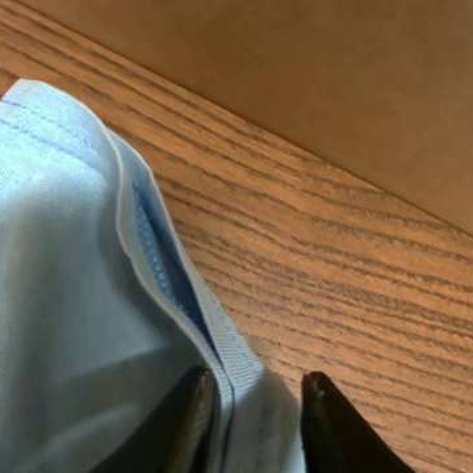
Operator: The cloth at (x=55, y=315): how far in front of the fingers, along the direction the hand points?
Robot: 0.7 inches
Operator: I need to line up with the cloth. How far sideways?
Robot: left 2.0 inches
